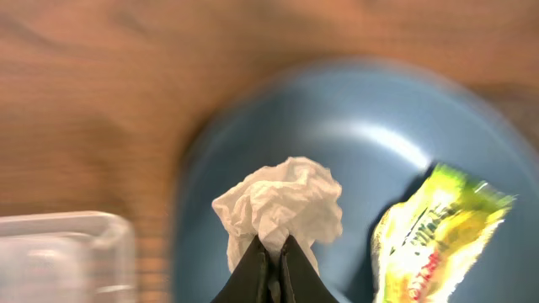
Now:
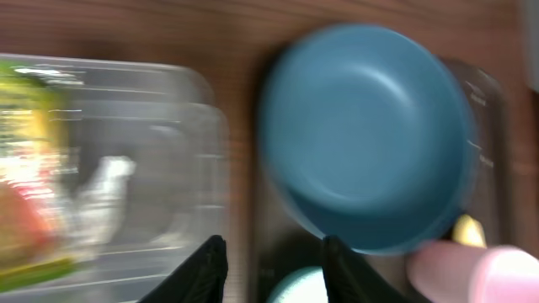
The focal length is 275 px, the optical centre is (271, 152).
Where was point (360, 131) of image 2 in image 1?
[357, 219]
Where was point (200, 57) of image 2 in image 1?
[105, 132]
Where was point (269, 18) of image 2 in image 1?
[207, 63]
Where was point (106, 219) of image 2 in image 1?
out of view
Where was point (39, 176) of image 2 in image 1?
out of view
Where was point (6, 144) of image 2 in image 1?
out of view
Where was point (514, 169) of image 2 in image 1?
out of view
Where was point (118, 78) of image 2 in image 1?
out of view
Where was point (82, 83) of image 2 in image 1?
out of view
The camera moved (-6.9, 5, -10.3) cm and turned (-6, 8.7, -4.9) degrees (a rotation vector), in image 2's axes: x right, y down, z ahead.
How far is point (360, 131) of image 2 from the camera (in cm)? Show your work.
In image 1: (357, 219)
Lens distortion: small
Without the rotation = (357, 219) rotated by (6, -8.7, 4.9) degrees = (307, 192)
Disparity in y = 192 - 131 = 61 px
Pixels from centre = 192 - 152 = 40 px
Depth = (focal length * move down - pixels from centre * move ahead) / disparity = (275 * 5 - 40 * (-10.3)) / 61 = (1375 - (-412)) / 61 = 1787 / 61 = 29.3 cm
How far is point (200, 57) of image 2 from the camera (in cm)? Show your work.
In image 1: (105, 132)
Lens distortion: small
Without the rotation = (105, 132) rotated by (6, -8.7, 4.9) degrees = (42, 81)
Disparity in x = 42 - 200 = -158 px
Pixels from centre = 42 - 271 = -229 px
Depth = (focal length * move right - pixels from centre * move ahead) / disparity = (275 * (-6.9) - (-229) * (-10.3)) / (-158) = (-1897.5 - 2358.7) / (-158) = -4256.2 / (-158) = 26.9 cm
